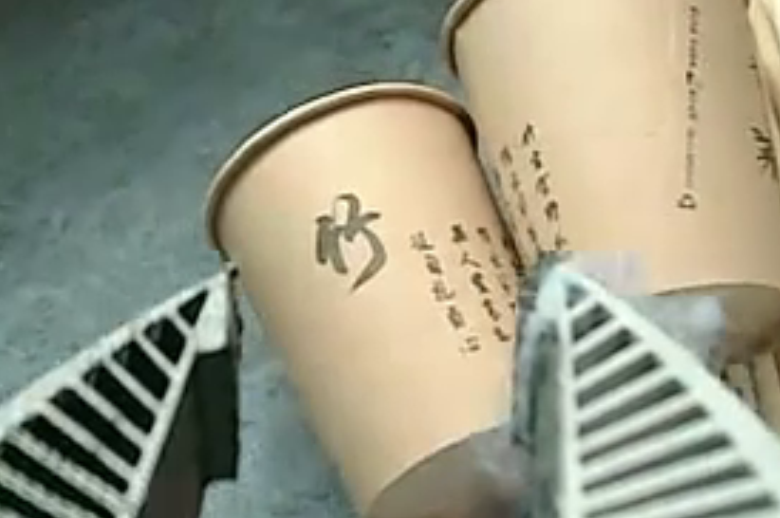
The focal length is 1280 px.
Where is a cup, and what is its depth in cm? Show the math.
Position in the image: (354, 220)
Endpoints: (289, 367), (510, 249)
Apparent size = √((510 - 289)² + (367 - 249)²) = 251 px
Physical size ≈ 5.3 cm
Distance from the camera = focal length · physical size / apparent size = 1280 · 5.3 / 251 = 27.0 cm
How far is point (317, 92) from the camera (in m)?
0.37
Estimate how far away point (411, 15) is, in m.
0.37
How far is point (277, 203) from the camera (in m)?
0.28
